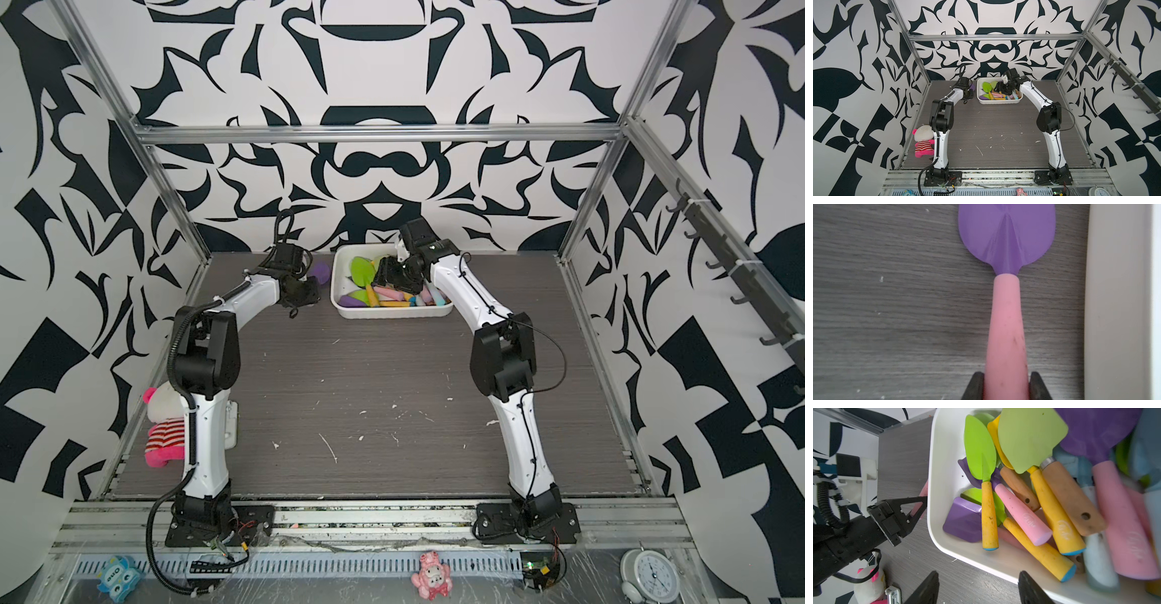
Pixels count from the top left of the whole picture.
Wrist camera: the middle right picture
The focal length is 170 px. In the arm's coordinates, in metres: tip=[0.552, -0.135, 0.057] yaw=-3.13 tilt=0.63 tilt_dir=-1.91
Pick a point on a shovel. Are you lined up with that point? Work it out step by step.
Shovel: at (1006, 212)
Where the gripper would land if lowered vertically: (1003, 383)
Error right in the picture ≈ 0.004 m
Error up in the picture ≈ 0.097 m
Picture right, in the arm's axes = (cos(yaw), sin(yaw)) = (cos(-3.13), sin(-3.13)) = (-1.000, -0.012)
Picture up, in the arm's axes = (-sin(yaw), cos(yaw)) = (0.012, -1.000)
Move = error right · picture right + error up · picture up = 0.004 · (-1.000, -0.012) + 0.097 · (0.012, -1.000) = (-0.003, -0.097) m
Target = tip + move = (0.552, -0.135) + (-0.003, -0.097) = (0.549, -0.232) m
Distance to move = √((-0.003)² + (-0.097)²) = 0.097 m
Lined up (within 0.02 m)? 0.097 ≥ 0.02, so no
